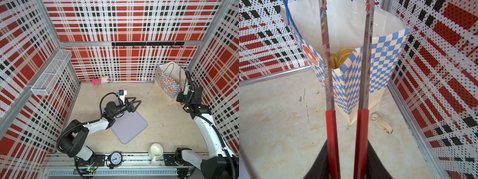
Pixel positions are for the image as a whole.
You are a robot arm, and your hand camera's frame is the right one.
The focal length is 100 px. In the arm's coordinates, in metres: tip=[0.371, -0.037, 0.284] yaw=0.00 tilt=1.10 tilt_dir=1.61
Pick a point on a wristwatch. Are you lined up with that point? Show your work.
Wristwatch: pixel (381, 122)
Spot straight below the gripper: (345, 144)
Gap right in the picture ≈ 0.100 m
Gap up in the picture ≈ 0.091 m
Picture right, in the arm's axes = (cos(yaw), sin(yaw)) = (cos(0.00), sin(0.00)) = (1.000, 0.000)
Picture up, in the arm's axes = (-sin(yaw), cos(yaw)) = (0.000, 1.000)
Move = gap right × picture right + gap up × picture up = 0.100 × (1.000, 0.000) + 0.091 × (0.000, 1.000) = (0.100, 0.091) m
Goal = tip + move = (0.371, -0.037) + (0.100, 0.091) = (0.471, 0.054) m
Length of the move = √(0.100² + 0.091²) = 0.135 m
Lined up (within 0.02 m)? 0.135 ≥ 0.02, so no
